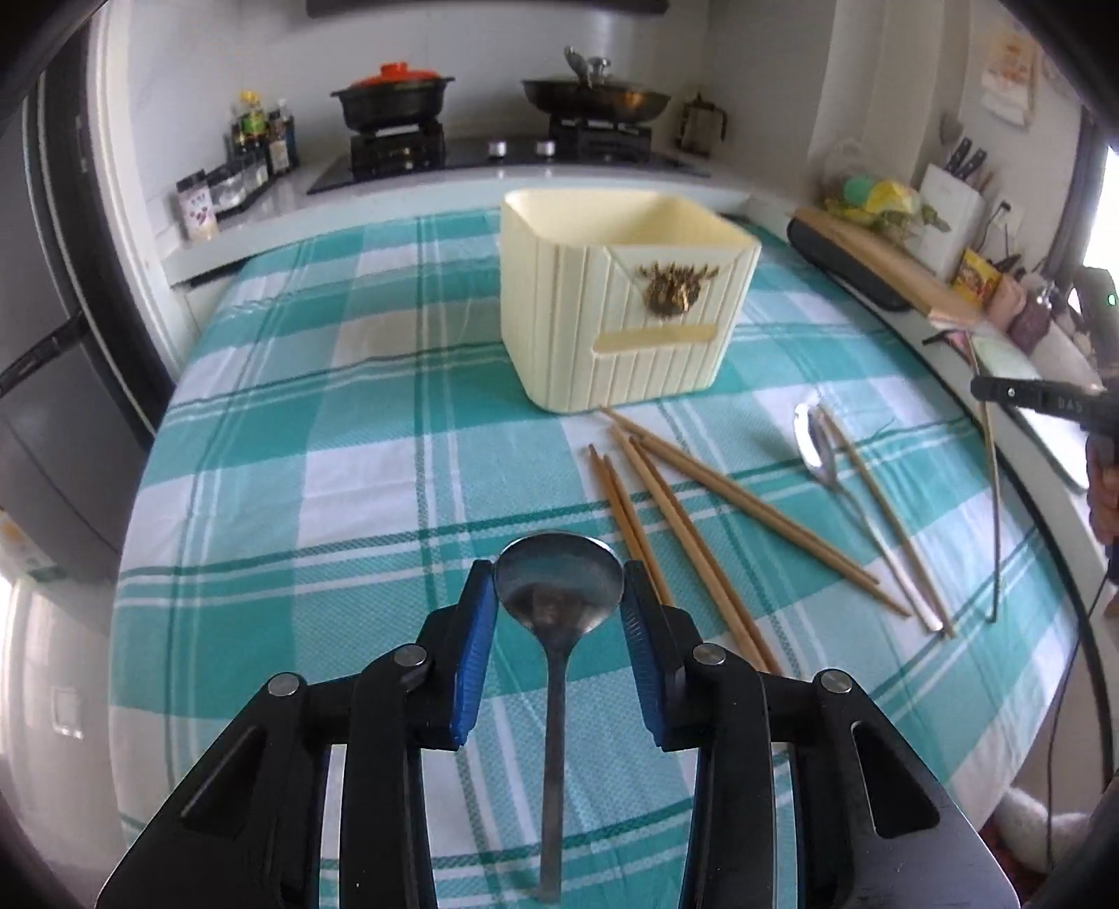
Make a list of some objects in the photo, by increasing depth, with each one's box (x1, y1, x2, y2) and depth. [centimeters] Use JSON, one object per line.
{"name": "wooden chopstick", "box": [611, 427, 769, 671], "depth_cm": 19.8}
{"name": "cream plastic box", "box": [500, 189, 760, 413], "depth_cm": 23.5}
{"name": "wooden chopstick", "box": [588, 445, 672, 606], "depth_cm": 23.9}
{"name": "black pot", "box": [522, 79, 669, 124], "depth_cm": 62.0}
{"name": "black gas stove", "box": [308, 118, 708, 194], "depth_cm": 64.0}
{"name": "seasoning bottle", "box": [268, 110, 292, 176], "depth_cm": 67.4}
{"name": "glass kettle", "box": [676, 93, 727, 157], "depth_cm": 87.9}

